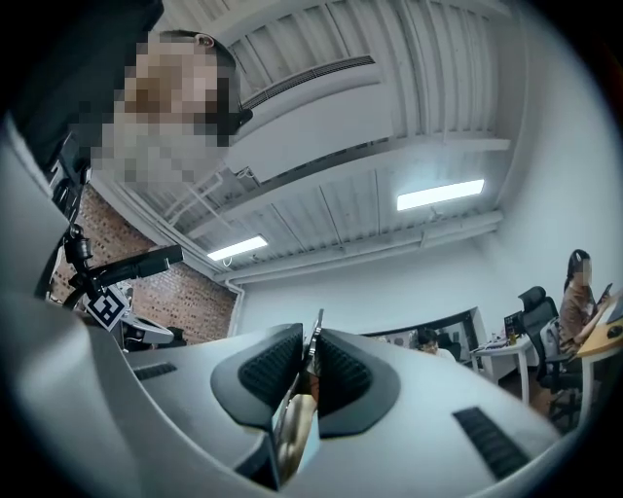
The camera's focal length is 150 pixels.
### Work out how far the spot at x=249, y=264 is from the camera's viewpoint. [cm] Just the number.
317

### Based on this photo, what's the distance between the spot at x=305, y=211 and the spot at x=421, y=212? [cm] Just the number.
187

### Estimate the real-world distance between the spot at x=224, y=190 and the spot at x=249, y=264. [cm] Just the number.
187

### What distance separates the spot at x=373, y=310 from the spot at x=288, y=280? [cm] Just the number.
175

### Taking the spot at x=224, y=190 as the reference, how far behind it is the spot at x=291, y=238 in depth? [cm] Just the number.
85

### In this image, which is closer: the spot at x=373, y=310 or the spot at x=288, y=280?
spot at x=373, y=310

